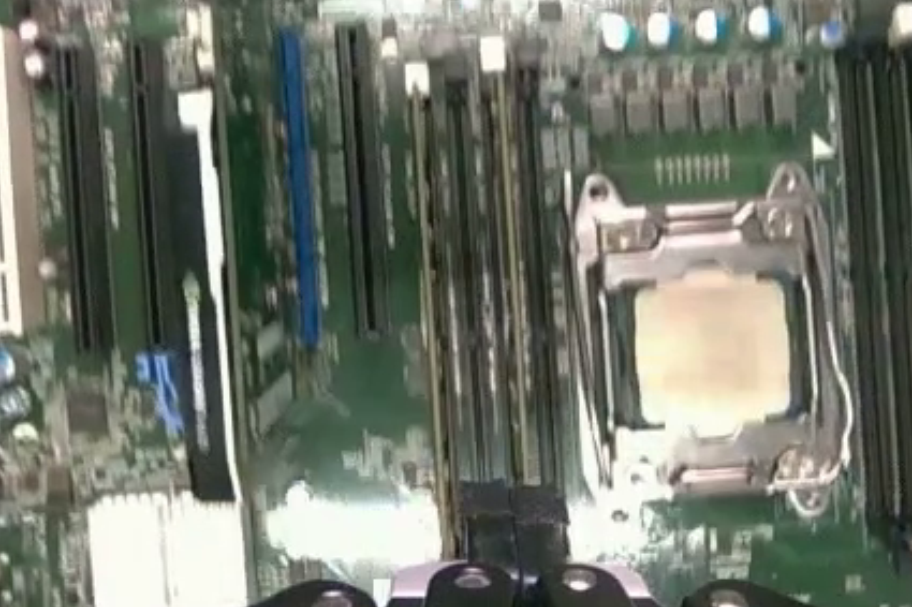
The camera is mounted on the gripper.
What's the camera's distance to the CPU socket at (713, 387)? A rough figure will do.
24 cm.

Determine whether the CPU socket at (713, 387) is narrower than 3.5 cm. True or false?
False.

